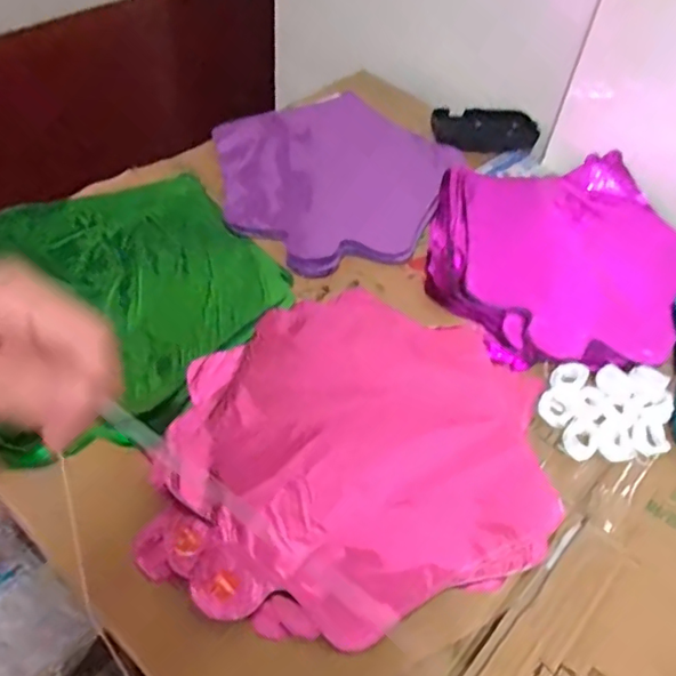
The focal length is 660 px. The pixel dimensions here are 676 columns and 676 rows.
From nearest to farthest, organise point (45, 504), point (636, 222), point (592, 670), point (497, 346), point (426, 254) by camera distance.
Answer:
point (592, 670)
point (45, 504)
point (497, 346)
point (426, 254)
point (636, 222)

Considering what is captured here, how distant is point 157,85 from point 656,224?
0.762 m

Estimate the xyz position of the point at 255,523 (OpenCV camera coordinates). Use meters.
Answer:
(-0.049, 0.110, 0.388)

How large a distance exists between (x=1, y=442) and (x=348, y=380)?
23.3 centimetres

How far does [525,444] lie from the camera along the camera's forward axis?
1.461 ft

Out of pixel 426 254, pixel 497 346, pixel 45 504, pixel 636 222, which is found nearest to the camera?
pixel 45 504

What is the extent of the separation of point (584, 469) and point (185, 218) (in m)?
0.370

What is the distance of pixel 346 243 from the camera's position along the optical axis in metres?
0.559

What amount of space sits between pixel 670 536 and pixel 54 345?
0.385 meters

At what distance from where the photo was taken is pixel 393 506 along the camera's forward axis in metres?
0.408

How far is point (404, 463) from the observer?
42.7 cm

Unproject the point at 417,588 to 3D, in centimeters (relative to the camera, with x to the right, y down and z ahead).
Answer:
(4.6, 14.6, 38.1)

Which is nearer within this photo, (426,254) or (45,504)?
(45,504)

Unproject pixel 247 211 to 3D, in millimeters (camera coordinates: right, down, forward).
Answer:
(-80, -111, 577)

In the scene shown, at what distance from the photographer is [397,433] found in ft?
1.445

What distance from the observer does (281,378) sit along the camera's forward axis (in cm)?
46.4

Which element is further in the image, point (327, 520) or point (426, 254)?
point (426, 254)

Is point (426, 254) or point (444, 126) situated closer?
point (426, 254)

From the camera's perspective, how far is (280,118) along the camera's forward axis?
684mm

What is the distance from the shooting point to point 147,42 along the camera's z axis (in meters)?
0.973

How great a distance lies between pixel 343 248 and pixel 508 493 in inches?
9.82

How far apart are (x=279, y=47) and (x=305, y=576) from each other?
34.06 inches

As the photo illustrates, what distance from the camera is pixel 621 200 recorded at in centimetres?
65.4
